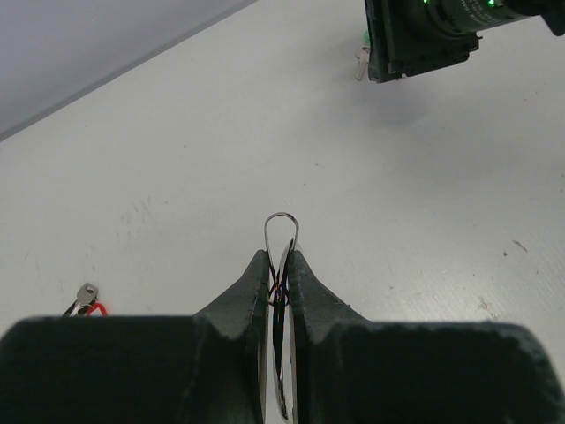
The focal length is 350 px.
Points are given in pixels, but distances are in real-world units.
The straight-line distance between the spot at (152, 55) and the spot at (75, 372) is 0.591 m.
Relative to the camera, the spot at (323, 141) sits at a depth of 0.408 m.
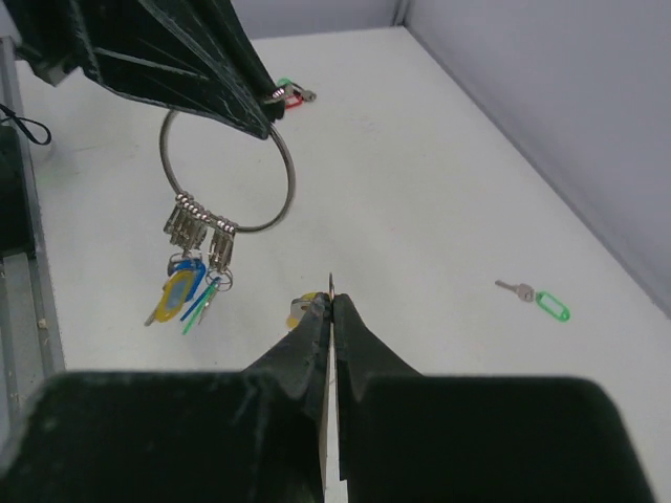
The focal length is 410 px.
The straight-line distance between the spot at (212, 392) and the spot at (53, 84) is 0.201 m.
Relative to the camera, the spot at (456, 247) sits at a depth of 0.554 m.
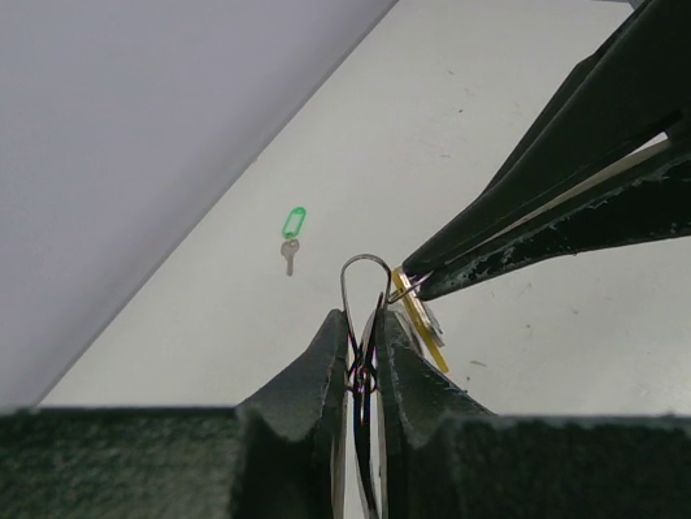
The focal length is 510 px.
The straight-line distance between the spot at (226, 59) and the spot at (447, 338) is 0.498 m.
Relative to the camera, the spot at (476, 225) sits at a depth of 0.116 m.
